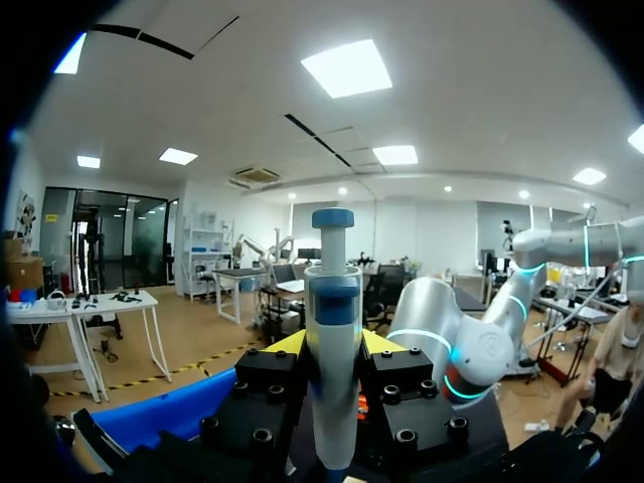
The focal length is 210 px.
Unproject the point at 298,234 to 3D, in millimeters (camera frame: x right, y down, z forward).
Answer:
(-1006, -493, 6347)

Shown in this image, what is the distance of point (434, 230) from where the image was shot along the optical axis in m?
4.751

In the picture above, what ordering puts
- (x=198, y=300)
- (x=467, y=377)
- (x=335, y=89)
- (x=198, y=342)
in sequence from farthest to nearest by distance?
(x=198, y=300) > (x=198, y=342) > (x=335, y=89) > (x=467, y=377)

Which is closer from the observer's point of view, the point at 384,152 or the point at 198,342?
the point at 198,342

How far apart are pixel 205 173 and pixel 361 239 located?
4124 millimetres

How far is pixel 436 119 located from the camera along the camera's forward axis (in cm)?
181.0

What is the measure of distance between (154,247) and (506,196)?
8.718 m

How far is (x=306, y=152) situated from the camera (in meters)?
3.035

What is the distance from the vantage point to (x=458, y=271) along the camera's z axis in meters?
4.471

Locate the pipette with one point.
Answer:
(331, 303)

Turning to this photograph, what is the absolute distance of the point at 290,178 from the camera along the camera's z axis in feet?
14.381

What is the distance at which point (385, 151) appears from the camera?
2.772 m

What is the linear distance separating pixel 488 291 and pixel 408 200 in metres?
2.939

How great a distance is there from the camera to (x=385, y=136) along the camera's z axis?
2407mm

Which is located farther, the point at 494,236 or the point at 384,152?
the point at 494,236

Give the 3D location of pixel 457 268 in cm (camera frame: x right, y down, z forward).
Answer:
(299.5, 40.1, 448.6)

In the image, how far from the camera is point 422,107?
166.4cm

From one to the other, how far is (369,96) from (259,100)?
110.0cm
